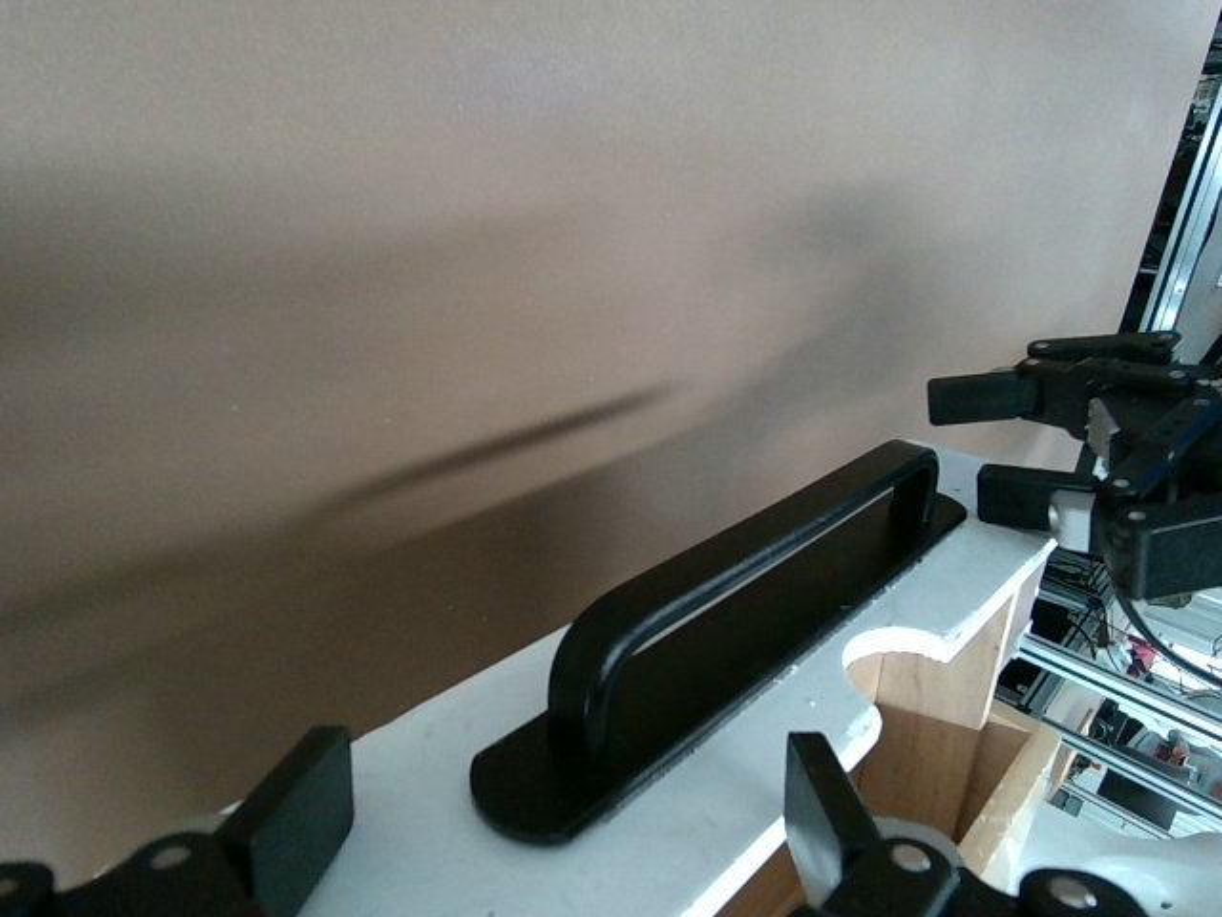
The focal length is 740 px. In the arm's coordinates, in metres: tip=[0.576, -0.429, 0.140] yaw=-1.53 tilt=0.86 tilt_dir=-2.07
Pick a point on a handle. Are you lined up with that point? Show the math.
Handle: pixel (697, 577)
Where the gripper would land if lowered straight down: (570, 746)
Offset right in the image ≈ 0.052 m
Offset up in the image ≈ 0.016 m
Image right, in the arm's axes = (cos(yaw), sin(yaw)) = (cos(-1.53), sin(-1.53)) = (0.041, -0.999)
Image up, in the arm's axes = (-sin(yaw), cos(yaw)) = (0.999, 0.041)
Move = offset right * image right + offset up * image up = 0.052 * (0.041, -0.999) + 0.016 * (0.999, 0.041) = (0.018, -0.051) m
New position = tip + move = (0.576, -0.429) + (0.018, -0.051) = (0.594, -0.480) m
Distance to move = sqrt(0.018^2 + (-0.051)^2) = 0.054 m
Lined up (within 0.02 m)? 0.054 >= 0.02, so no
